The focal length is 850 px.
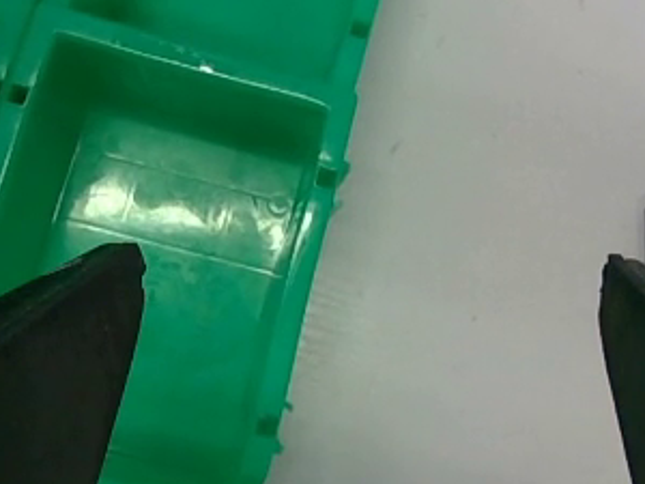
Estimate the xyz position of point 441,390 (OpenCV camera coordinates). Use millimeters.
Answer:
(54, 66, 383)

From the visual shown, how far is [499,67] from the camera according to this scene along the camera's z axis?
0.41 m

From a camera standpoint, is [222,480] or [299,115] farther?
[222,480]

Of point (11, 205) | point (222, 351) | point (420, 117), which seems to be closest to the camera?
point (11, 205)

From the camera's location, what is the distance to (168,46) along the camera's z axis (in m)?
0.31

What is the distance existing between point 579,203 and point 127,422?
228mm

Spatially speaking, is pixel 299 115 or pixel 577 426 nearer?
pixel 299 115

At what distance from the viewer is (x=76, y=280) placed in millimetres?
128

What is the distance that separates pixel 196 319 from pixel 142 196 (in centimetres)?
5.8

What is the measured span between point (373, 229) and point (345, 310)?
4.0 cm

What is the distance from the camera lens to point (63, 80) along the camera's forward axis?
0.32 m

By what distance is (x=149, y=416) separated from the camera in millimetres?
363

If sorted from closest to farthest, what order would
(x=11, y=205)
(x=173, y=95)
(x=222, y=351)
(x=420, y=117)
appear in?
(x=11, y=205), (x=173, y=95), (x=222, y=351), (x=420, y=117)

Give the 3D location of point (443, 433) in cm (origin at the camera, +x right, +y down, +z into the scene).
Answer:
(5.5, 8.5, 38.0)

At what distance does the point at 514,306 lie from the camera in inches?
15.45

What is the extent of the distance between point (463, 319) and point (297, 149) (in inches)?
4.31

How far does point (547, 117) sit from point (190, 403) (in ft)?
0.70

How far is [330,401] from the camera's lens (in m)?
0.38

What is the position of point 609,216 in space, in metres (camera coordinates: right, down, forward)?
(0.141, -0.013, 0.404)

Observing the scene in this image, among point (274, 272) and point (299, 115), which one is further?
point (274, 272)

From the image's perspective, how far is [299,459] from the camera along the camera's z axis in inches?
14.66

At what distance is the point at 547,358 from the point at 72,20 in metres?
0.25

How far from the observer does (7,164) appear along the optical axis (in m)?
0.30
